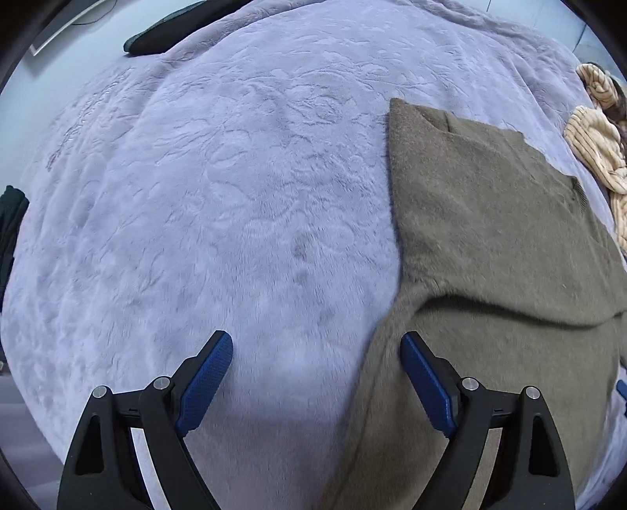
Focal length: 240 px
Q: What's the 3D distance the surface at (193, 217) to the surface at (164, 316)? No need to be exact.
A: Roughly 7 cm
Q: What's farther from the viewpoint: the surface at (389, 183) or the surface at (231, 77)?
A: The surface at (231, 77)
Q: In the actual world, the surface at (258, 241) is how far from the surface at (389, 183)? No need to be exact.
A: Roughly 10 cm
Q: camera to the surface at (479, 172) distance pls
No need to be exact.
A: Roughly 15 cm
